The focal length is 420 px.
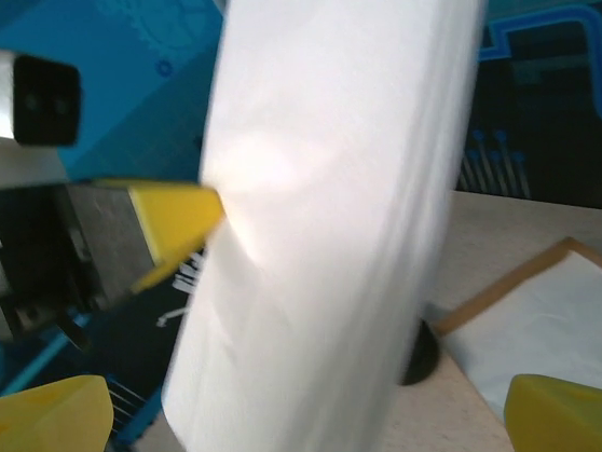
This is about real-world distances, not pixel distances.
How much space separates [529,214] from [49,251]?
0.656 m

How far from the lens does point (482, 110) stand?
612mm

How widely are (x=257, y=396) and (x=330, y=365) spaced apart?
33 mm

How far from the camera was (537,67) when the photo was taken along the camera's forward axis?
0.512 m

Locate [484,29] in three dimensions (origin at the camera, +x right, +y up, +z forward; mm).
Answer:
(227, 242, 525)

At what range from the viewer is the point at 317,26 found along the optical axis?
0.532 feet

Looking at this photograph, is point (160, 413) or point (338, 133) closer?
point (338, 133)

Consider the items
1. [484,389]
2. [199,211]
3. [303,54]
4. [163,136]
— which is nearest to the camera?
[303,54]

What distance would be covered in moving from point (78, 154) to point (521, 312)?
695 millimetres

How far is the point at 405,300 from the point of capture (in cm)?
12.6

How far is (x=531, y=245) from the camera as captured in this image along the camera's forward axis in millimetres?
610

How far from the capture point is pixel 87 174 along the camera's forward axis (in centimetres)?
70.1

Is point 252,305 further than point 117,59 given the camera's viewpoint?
No

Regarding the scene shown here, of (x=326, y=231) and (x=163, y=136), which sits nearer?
(x=326, y=231)

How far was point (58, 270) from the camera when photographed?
0.196 metres

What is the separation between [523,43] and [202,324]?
51.8cm

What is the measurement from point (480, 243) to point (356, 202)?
58.6cm

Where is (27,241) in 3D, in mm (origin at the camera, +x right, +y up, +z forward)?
(-120, -7, 183)

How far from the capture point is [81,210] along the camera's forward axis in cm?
18.9

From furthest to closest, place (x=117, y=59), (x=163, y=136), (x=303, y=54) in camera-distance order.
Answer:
(x=163, y=136)
(x=117, y=59)
(x=303, y=54)

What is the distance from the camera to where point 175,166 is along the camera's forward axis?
784 millimetres

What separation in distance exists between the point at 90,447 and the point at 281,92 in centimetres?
13.7

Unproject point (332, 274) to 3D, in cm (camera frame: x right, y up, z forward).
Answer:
(1.0, -1.6, 13.8)
